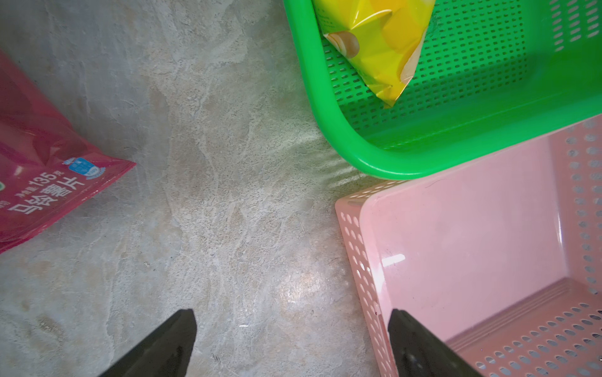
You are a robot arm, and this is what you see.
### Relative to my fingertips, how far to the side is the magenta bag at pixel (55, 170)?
Left by 15.2 cm.

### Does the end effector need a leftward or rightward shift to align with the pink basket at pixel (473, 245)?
Right.

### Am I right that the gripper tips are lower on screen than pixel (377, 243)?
Yes.

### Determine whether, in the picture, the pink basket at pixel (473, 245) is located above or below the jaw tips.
Above.

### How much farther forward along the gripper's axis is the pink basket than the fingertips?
14.7 cm.

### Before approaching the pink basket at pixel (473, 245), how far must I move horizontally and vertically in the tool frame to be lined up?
Right by 22.7 cm, down by 8.4 cm.

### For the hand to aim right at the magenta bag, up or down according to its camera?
Up.

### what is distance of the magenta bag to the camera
13.3 cm.

